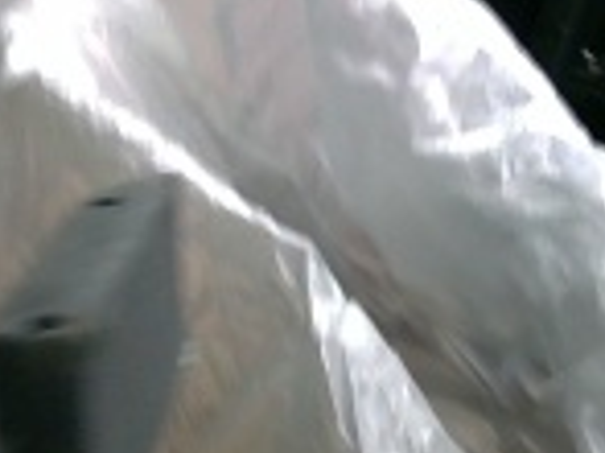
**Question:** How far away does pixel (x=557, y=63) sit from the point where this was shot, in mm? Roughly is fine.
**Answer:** 1537 millimetres.

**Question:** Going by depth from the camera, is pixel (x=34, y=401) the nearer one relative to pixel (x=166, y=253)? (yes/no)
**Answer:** Yes.

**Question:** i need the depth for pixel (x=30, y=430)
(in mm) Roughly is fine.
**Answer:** 76 millimetres.

